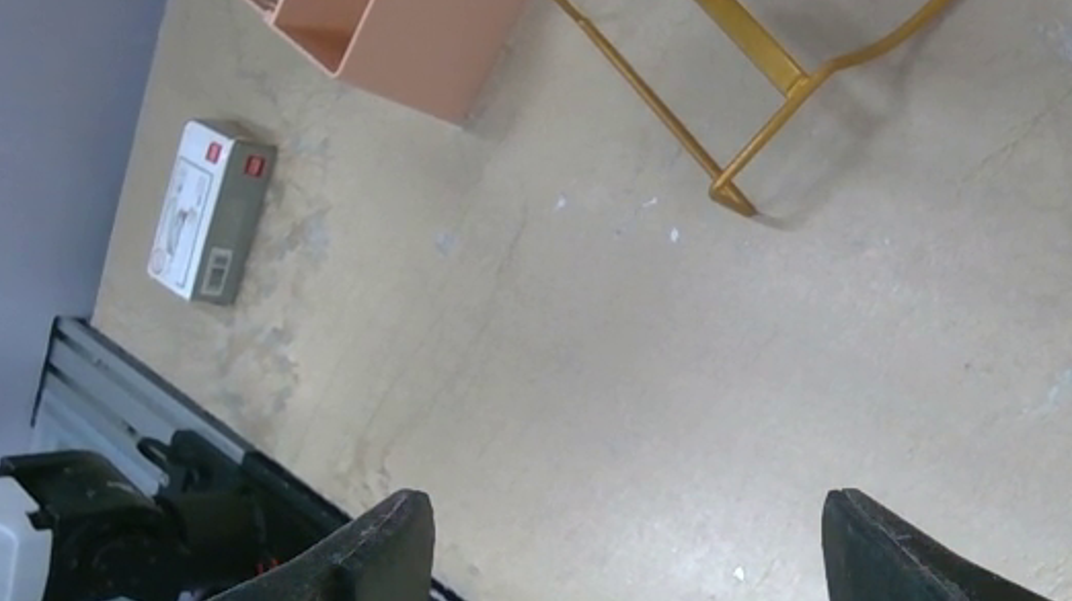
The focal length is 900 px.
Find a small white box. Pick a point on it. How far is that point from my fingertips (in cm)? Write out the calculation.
Where the fingertips would meet: at (627, 505), depth ≈ 15.0 cm
Small white box: at (224, 165), depth ≈ 56.5 cm
Ahead = object depth - fingertip depth = 56.5 - 15.0 = 41.5 cm
Right of the fingertips ≈ -26.1 cm
Down from the fingertips ≈ -17.4 cm
Straight-line distance = √(ahead² + right² + down²) = √(41.5² + (-26.1)² + (-17.4)²) = 52.0 cm
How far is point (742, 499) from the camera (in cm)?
41.7
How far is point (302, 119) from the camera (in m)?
0.574
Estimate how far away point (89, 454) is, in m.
0.512
